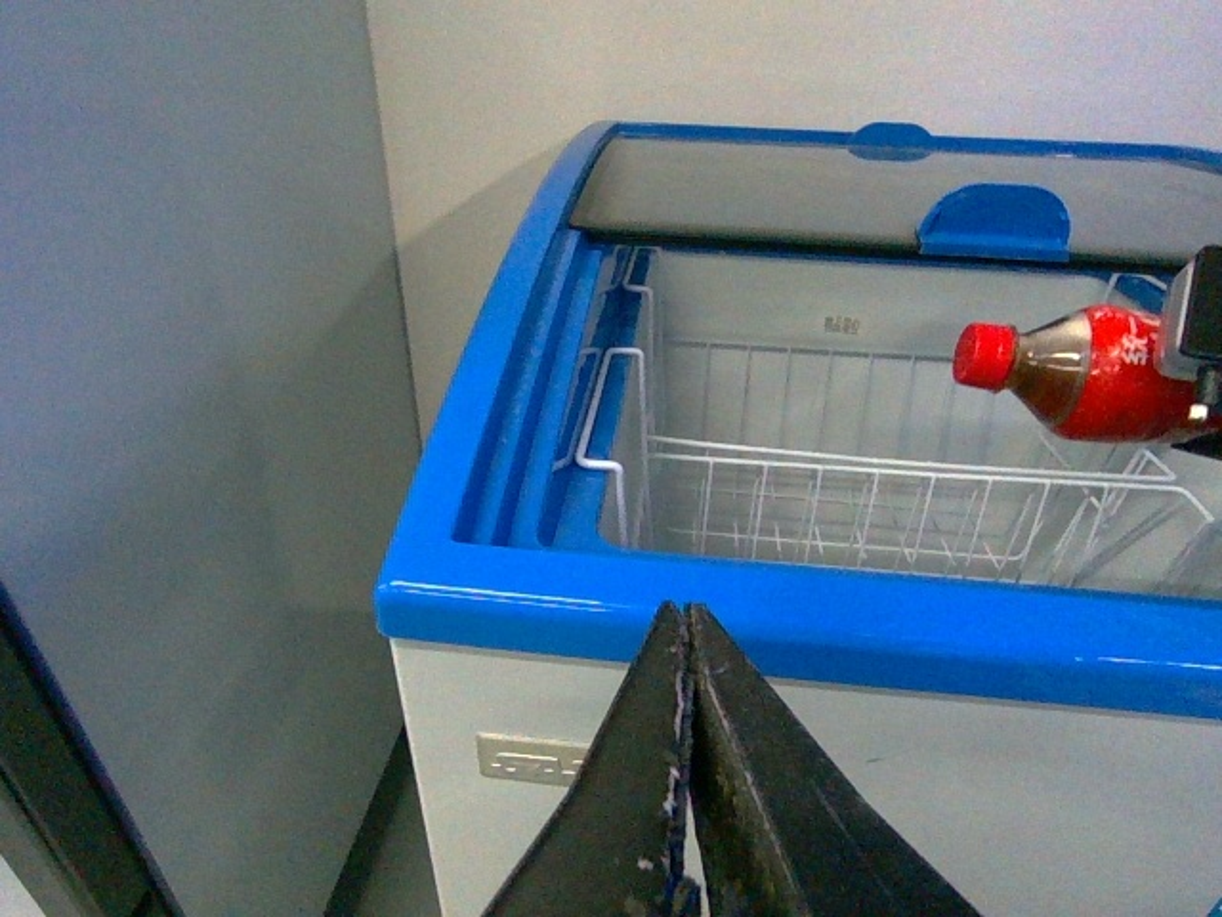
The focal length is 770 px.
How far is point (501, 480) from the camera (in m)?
0.294
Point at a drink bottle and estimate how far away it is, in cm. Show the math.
Location: (1083, 373)
Opposite edges: (1087, 308), (1087, 438)
Size in the image = 438 - 308 = 130 px
True size ≈ 5.8 cm
Depth = focal length * true size / size in the image = 770 * 5.8 / 130 = 34.4 cm
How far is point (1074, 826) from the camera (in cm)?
27.1
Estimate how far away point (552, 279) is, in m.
0.395
